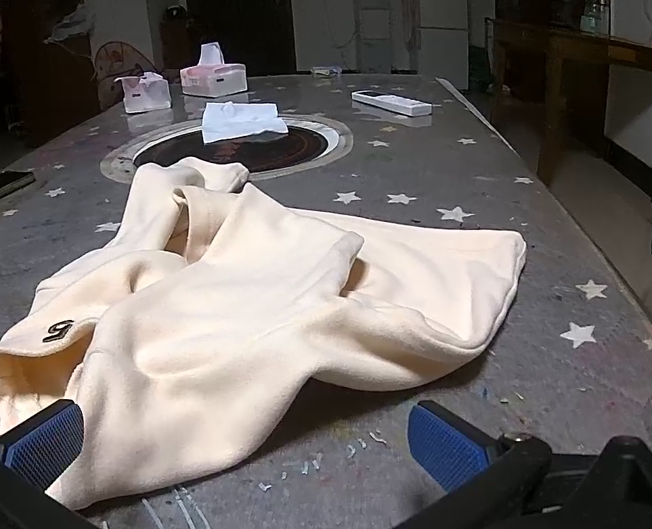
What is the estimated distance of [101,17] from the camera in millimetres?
3704

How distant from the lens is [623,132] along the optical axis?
251.5 centimetres

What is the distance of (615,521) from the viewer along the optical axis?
0.057 metres

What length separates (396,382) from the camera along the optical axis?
216 mm

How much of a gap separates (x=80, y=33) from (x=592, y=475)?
4.580m

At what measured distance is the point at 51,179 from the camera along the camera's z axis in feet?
1.761

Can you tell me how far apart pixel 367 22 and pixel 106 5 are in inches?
95.02

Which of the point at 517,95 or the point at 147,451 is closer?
the point at 147,451

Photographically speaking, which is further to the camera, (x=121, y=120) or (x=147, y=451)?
(x=121, y=120)

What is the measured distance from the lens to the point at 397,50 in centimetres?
455.7

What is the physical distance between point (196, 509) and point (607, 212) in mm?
2418

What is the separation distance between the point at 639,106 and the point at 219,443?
2945mm

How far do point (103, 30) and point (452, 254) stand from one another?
4.472 m

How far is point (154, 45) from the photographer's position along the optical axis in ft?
12.844

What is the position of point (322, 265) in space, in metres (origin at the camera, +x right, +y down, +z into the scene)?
(-0.002, 0.001, 0.261)

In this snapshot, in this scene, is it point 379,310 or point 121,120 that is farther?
point 121,120

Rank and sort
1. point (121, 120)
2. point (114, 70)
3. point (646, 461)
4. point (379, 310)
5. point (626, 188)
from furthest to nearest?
point (114, 70) → point (626, 188) → point (121, 120) → point (379, 310) → point (646, 461)

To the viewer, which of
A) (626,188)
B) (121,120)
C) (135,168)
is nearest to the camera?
(135,168)

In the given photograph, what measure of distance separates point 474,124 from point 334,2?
4.415 m

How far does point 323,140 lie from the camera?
0.623m

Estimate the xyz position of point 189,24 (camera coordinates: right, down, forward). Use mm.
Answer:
(-1190, -2261, 4184)

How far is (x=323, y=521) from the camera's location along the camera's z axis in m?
0.167

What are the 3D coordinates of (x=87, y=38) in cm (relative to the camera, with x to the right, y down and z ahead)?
(-198.6, -199.9, 369.2)
